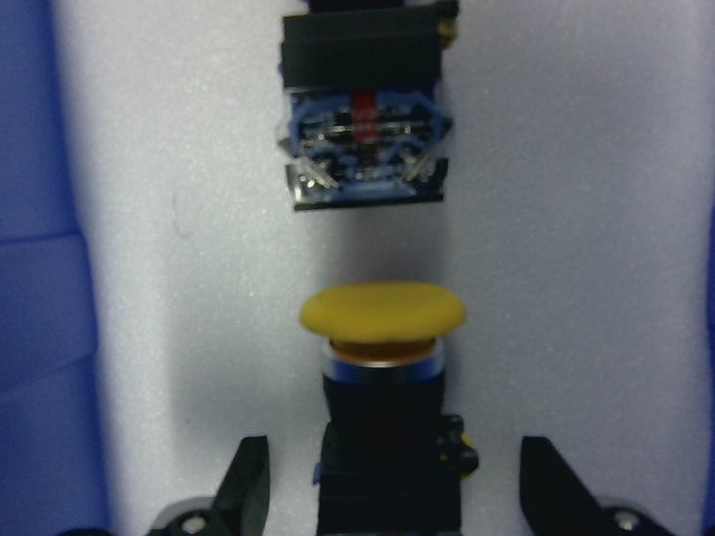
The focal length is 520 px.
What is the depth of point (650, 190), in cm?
13.7
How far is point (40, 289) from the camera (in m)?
0.122
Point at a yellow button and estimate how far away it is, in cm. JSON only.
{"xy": [381, 312], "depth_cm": 11.6}
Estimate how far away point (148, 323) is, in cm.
14.3
